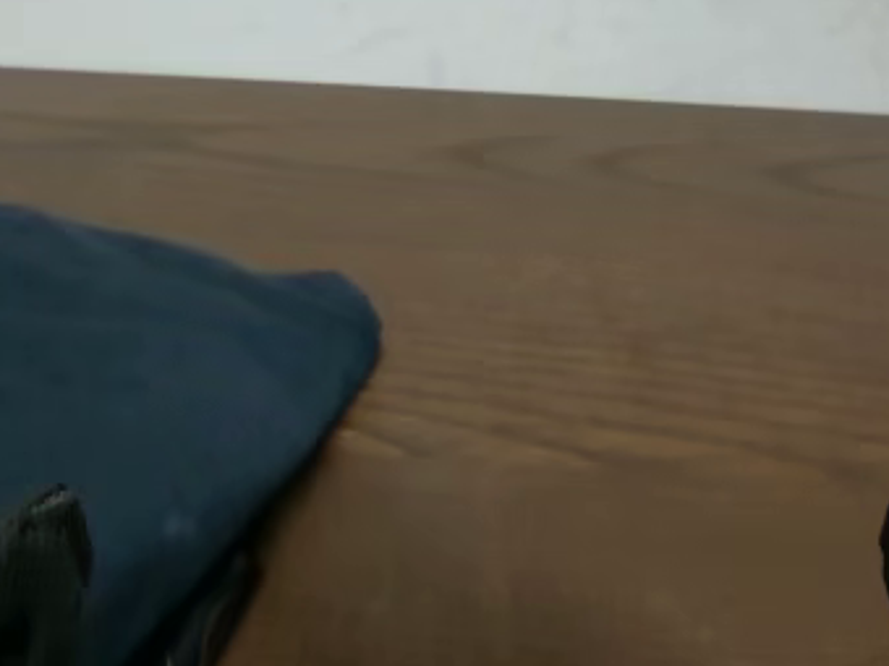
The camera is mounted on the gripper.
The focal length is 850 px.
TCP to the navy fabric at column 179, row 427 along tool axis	128 millimeters
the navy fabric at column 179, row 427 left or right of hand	Left
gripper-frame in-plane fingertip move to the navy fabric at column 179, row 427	91 millimeters to the left, then 92 millimeters down
